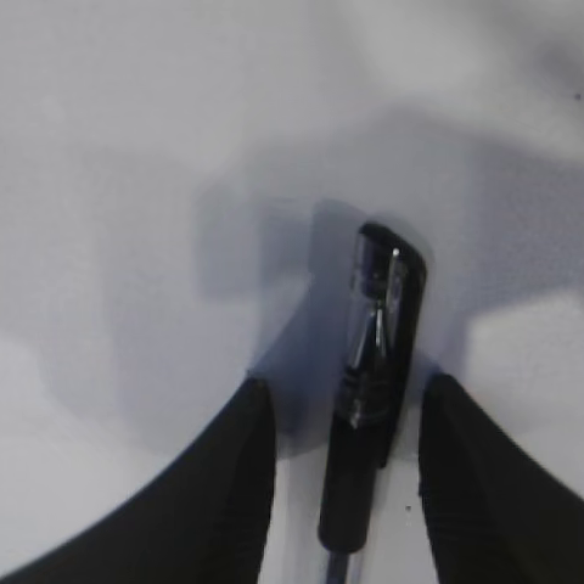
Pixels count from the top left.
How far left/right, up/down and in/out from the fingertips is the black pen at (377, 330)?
right by 6 mm; up by 19 mm; back by 7 mm
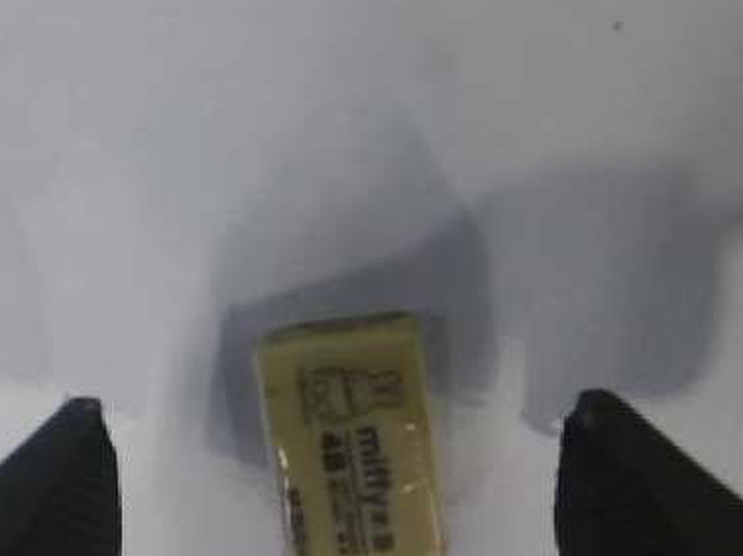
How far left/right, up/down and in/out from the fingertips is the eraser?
right by 3 mm; down by 3 mm; forward by 1 mm
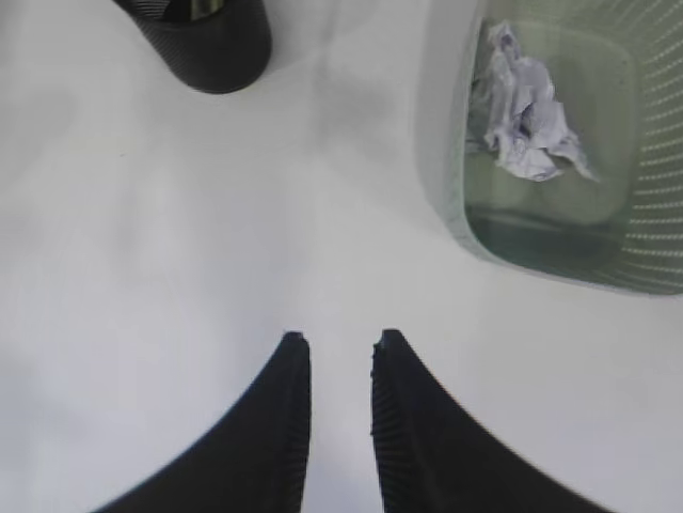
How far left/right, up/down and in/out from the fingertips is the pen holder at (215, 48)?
left by 67 mm; up by 47 mm; forward by 224 mm
